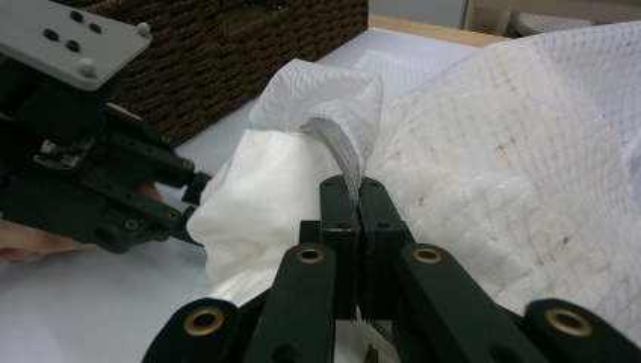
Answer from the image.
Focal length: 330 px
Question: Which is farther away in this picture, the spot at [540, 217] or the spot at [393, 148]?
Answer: spot at [393, 148]

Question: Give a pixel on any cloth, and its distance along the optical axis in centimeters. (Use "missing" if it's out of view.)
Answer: [257, 188], 13.0 centimetres

